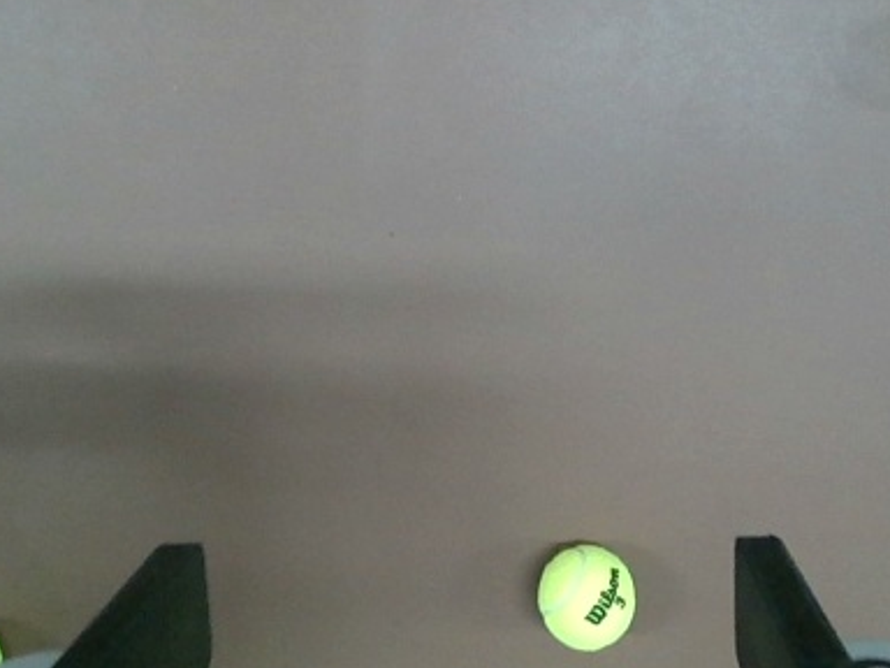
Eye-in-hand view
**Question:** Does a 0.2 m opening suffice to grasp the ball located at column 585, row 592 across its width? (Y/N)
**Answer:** Y.

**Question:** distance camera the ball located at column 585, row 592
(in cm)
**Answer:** 60.8

